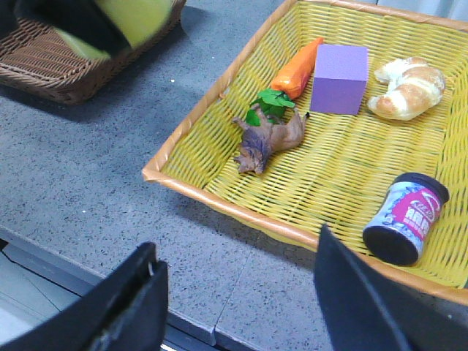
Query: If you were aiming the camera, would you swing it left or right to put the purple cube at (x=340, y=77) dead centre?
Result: right
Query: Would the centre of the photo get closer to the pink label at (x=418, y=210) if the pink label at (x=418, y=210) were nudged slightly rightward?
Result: no
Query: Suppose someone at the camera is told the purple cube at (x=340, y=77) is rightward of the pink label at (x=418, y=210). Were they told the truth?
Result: no
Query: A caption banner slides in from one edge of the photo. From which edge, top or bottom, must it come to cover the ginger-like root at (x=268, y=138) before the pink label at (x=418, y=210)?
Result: top
